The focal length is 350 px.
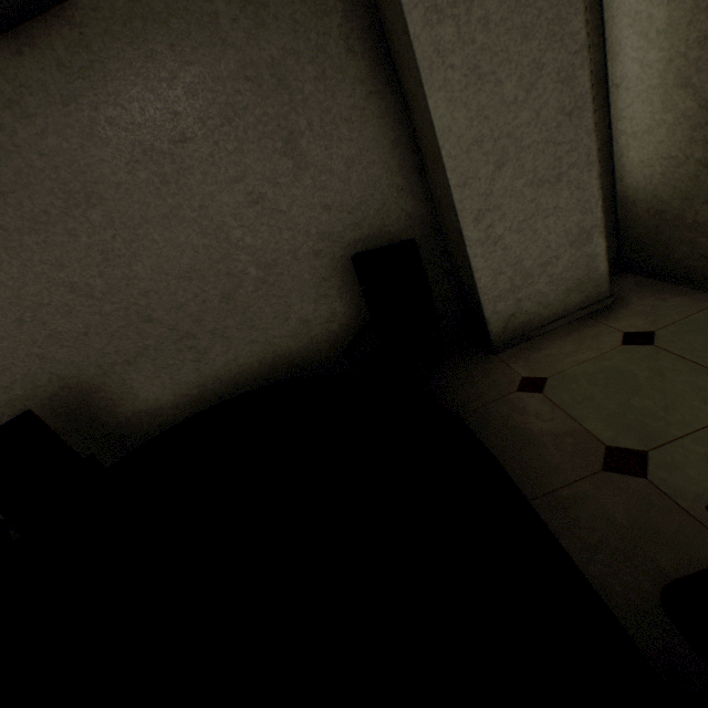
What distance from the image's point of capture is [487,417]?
2271 mm

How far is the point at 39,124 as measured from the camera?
215cm

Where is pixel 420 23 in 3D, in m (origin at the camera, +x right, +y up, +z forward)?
(0.36, 1.77, 1.90)

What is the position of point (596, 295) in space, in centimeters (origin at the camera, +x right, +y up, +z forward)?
(187, 45, 273)

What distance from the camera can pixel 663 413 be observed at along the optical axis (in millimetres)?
1815

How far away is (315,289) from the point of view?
280 centimetres

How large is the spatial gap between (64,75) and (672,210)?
3961 millimetres

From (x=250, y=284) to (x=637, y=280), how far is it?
3107 millimetres

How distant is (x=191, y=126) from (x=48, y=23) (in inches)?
32.8

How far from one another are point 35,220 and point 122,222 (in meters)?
0.53

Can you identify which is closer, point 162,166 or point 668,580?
point 668,580

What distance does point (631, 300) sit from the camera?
2695 millimetres

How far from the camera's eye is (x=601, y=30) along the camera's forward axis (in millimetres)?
2367

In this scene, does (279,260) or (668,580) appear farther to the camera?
(279,260)

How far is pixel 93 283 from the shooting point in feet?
8.40

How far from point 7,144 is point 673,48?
399 cm

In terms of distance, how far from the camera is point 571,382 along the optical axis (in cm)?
224

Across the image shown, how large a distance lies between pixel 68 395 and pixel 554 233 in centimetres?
393

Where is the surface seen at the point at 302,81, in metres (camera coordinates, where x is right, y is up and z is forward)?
(-0.33, 1.73, 2.25)

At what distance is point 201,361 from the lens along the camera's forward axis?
2.91 metres
